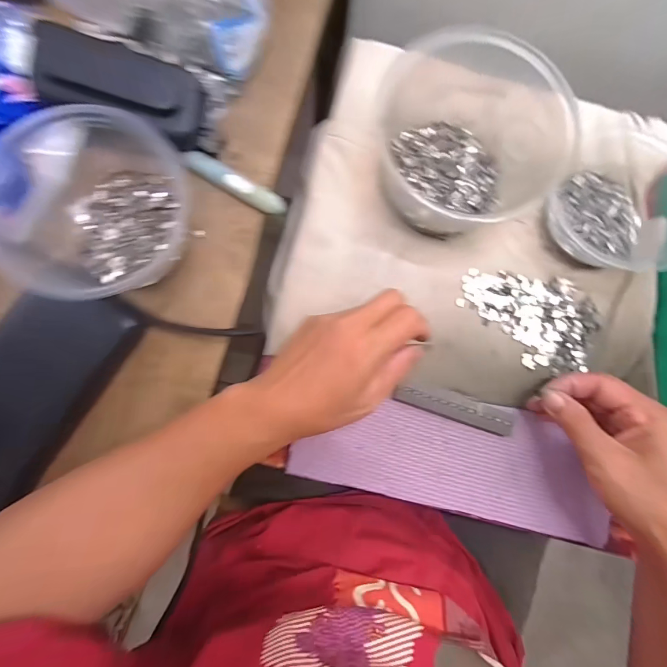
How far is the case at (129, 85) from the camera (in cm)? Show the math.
Edges: (34, 56), (204, 116)
Actual size ≈ 11.7 cm
Size in pixels = √((204 - 34)² + (116 - 56)²) = 180 px
Focal length ≈ 340 px
Distance from the camera = focal length · actual size / size in pixels = 340 · 11.7 / 180 = 22.1 cm
